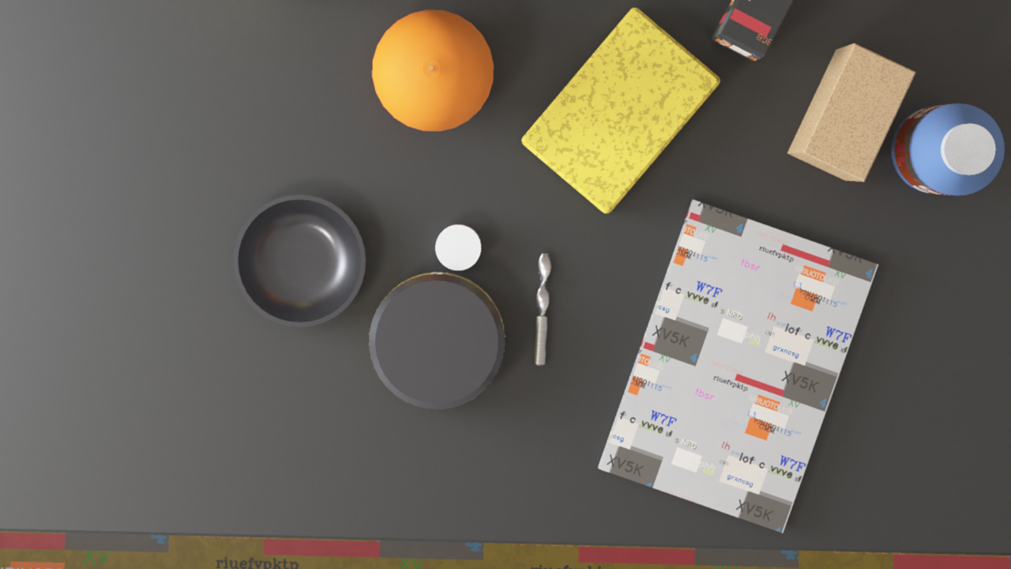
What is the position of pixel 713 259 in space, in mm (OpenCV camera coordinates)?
(132, -16, 1786)

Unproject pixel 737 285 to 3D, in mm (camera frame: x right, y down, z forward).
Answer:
(147, 1, 1787)

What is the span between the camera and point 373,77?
68.90 inches

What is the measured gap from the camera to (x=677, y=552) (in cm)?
274.3

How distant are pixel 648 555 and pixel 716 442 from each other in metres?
0.96

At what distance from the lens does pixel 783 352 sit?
1788mm

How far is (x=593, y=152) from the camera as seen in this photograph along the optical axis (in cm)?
176.6

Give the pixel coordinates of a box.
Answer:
[851, 112]

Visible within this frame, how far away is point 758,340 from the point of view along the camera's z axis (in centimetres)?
178.8

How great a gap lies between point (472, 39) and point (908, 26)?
281mm

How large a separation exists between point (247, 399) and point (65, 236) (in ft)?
0.51

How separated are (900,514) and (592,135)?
1.027 ft

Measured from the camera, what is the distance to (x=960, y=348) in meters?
1.80

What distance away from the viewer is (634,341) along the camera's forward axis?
1800mm

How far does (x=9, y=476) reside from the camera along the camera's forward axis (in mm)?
1805
